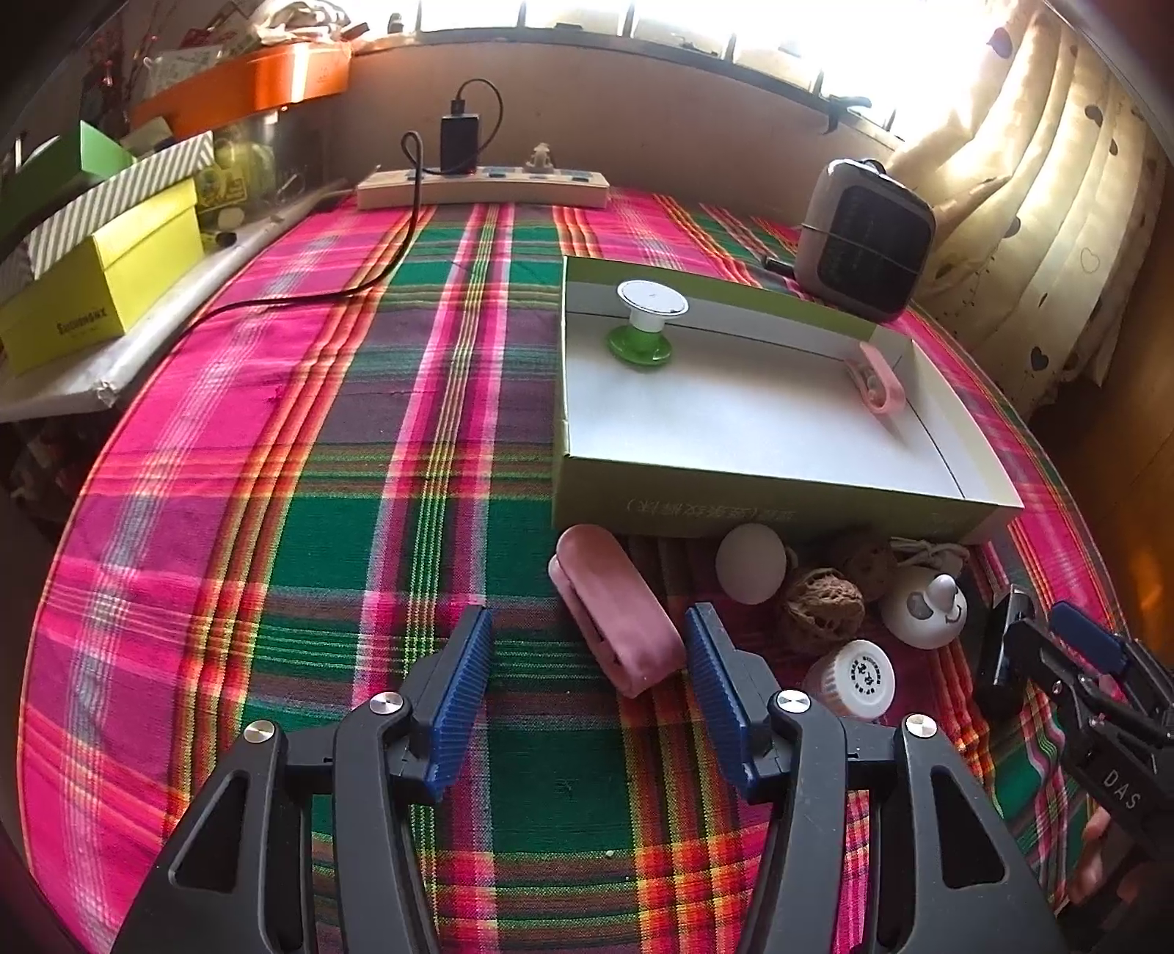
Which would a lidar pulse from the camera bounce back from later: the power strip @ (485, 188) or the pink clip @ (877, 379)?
the power strip
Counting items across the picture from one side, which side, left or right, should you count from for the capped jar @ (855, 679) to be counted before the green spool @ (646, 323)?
right
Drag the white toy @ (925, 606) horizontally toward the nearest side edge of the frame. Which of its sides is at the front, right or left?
right
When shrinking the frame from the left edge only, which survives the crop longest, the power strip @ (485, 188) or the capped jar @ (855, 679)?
the capped jar
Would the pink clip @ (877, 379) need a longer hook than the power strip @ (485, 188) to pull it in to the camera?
no
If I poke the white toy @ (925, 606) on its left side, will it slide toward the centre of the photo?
no
